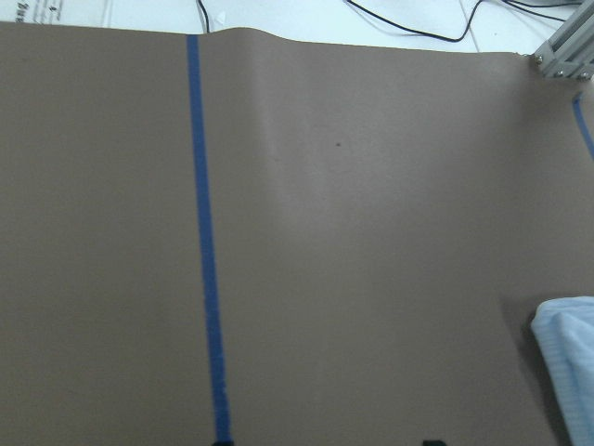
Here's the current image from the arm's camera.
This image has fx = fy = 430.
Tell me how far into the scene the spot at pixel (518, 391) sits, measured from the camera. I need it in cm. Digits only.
32.7
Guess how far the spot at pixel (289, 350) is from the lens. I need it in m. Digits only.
0.304
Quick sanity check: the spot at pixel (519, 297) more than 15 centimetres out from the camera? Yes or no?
Yes.
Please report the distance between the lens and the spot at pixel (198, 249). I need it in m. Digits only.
0.319
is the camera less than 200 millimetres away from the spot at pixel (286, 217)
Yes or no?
No.
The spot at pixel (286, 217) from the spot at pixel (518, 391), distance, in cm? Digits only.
22.1
